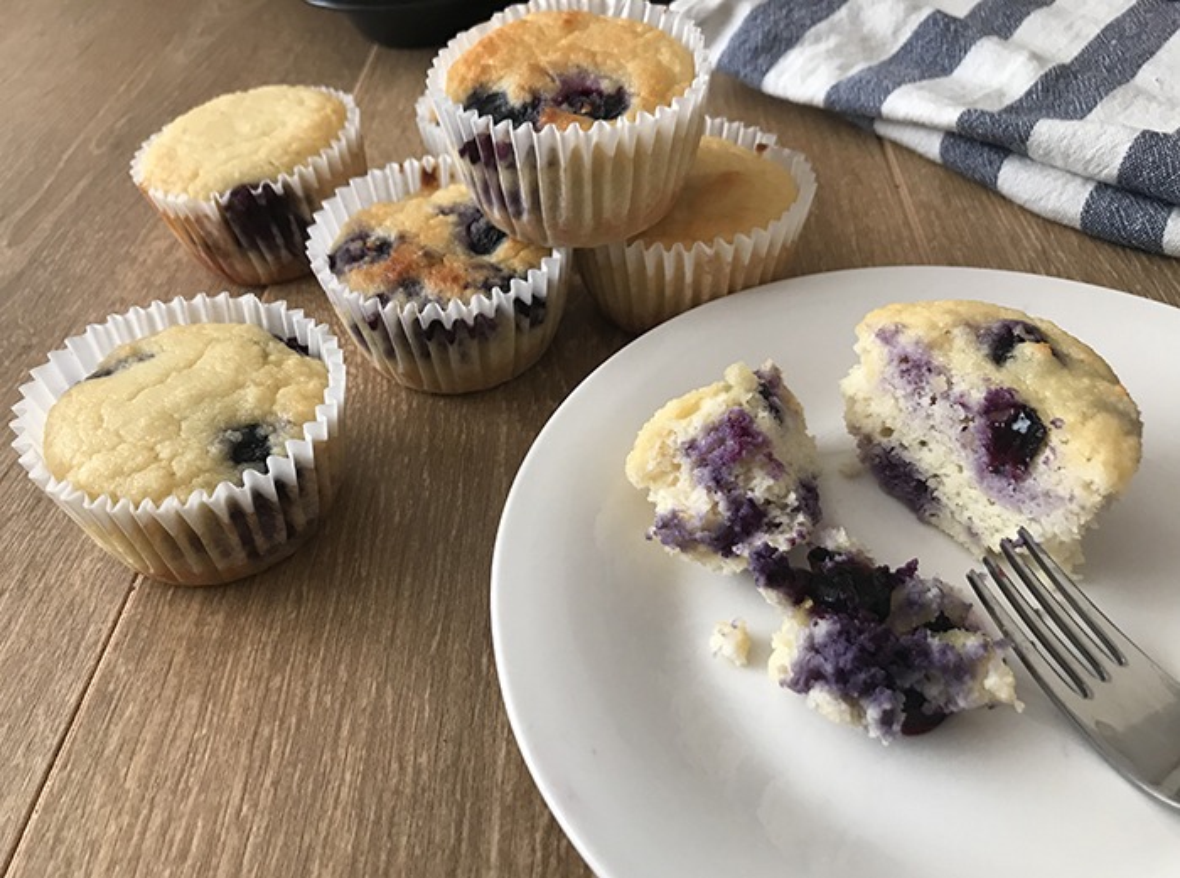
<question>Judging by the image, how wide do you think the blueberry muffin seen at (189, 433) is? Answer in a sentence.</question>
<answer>I'd put it at 2.6 in.</answer>
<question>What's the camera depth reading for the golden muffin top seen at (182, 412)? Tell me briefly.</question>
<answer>12.6 in from the camera.</answer>
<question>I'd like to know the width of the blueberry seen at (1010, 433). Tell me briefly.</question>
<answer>0.5 in or so.</answer>
